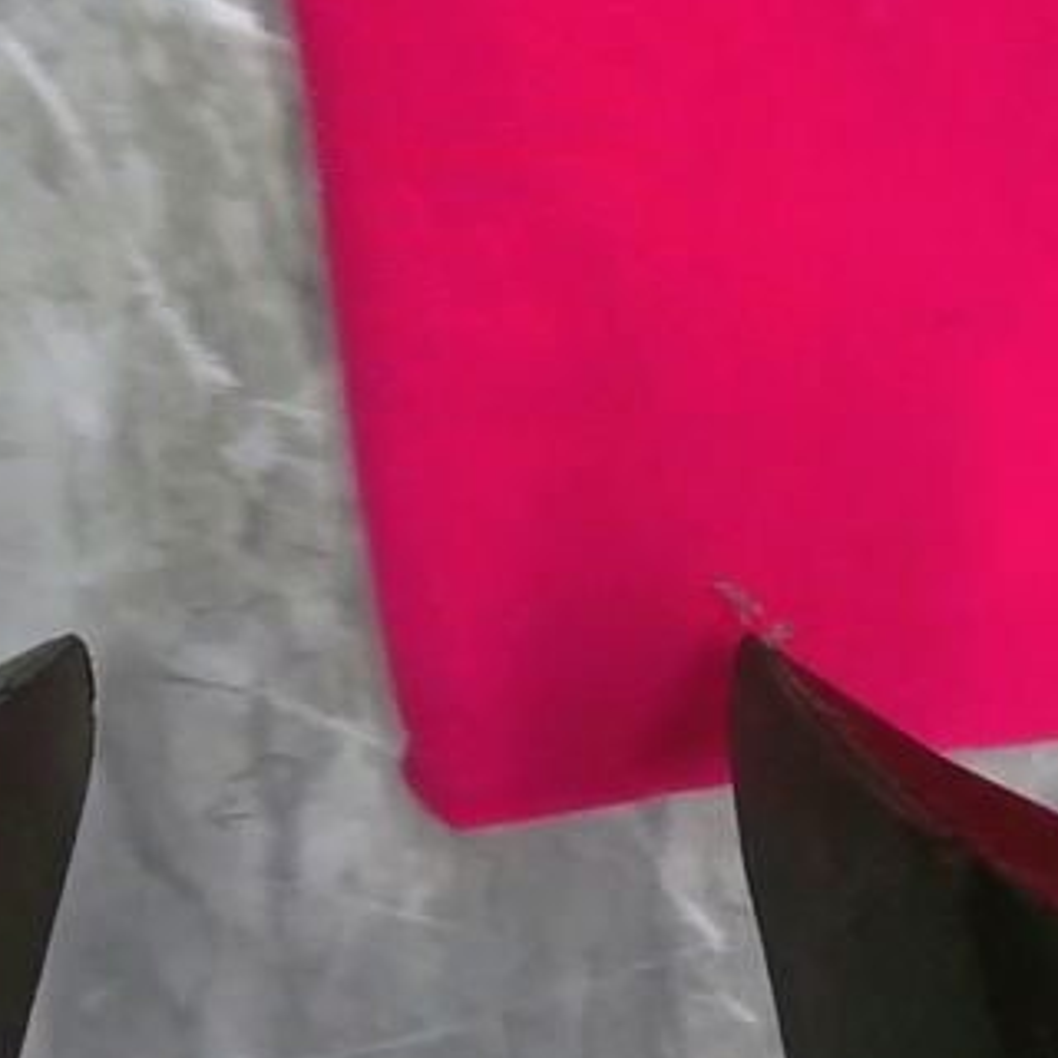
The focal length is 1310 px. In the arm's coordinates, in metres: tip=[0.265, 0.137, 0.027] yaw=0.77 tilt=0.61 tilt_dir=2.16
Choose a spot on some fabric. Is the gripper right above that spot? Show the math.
Fabric: at (904, 157)
Spot straight below the gripper: (396, 646)
Gap right in the picture ≈ 0.057 m
Gap up in the picture ≈ 0.057 m
Picture right, in the arm's axes = (cos(yaw), sin(yaw)) = (cos(0.77), sin(0.77)) = (0.718, 0.696)
Picture up, in the arm's axes = (-sin(yaw), cos(yaw)) = (-0.696, 0.718)
Move = gap right × picture right + gap up × picture up = 0.057 × (0.718, 0.696) + 0.057 × (-0.696, 0.718) = (0.001, 0.081) m
Goal = tip + move = (0.265, 0.137) + (0.001, 0.081) = (0.266, 0.218) m
Length of the move = √(0.001² + 0.081²) = 0.081 m
Lined up (within 0.02 m)? 0.081 ≥ 0.02, so no
